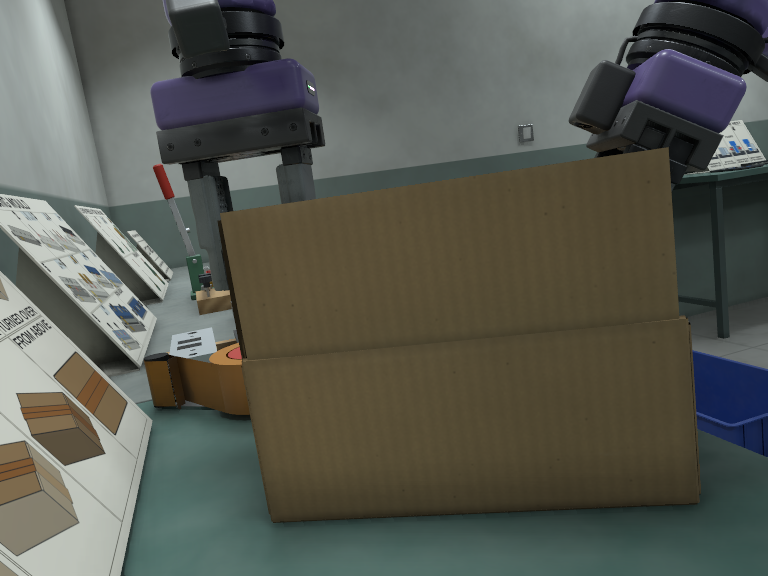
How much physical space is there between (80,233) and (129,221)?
80.9cm

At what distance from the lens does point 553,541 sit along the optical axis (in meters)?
0.300

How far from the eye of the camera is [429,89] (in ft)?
9.445

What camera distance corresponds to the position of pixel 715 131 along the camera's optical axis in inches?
12.04

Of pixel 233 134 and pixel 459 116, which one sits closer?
pixel 233 134

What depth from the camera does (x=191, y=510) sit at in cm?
38.7

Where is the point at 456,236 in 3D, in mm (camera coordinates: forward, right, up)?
(307, 38, 27)

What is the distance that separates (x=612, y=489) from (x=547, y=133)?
303.7 cm

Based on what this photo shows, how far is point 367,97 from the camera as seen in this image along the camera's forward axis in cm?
278.6

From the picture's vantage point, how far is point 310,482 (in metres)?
0.346

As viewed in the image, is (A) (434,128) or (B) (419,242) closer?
(B) (419,242)

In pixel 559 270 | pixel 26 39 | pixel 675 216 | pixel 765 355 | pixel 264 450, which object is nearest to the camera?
pixel 559 270

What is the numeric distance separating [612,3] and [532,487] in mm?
3466

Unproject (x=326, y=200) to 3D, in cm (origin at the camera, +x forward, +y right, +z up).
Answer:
(31.4, -3.1, 4.7)

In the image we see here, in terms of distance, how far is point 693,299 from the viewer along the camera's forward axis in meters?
3.192

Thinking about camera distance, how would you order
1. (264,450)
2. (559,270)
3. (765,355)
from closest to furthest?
(559,270) → (264,450) → (765,355)

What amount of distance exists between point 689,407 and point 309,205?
22.6 cm

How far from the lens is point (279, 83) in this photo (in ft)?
1.135

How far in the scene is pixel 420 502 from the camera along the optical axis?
0.337 meters

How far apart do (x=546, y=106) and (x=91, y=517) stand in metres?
3.138

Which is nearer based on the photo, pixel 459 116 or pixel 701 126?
pixel 701 126

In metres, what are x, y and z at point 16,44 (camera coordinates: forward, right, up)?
(1.399, -0.879, 0.582)

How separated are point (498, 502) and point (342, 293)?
14.7 centimetres
